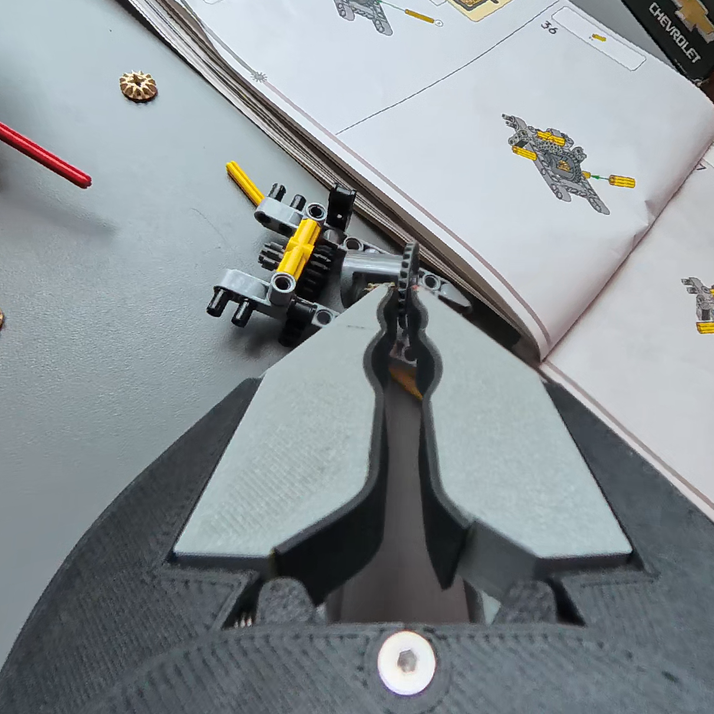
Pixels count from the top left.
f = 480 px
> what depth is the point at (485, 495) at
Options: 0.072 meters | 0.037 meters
0.072 meters
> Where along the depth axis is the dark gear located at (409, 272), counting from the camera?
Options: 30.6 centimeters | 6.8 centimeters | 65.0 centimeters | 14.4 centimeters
14.4 centimeters
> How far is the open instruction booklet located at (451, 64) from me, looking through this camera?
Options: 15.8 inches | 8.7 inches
8.7 inches
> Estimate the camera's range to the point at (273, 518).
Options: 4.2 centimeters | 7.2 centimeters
7.2 centimeters
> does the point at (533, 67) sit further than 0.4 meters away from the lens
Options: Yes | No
No
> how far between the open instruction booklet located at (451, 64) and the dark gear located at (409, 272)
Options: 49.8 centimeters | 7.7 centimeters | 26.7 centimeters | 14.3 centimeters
14.3 centimeters
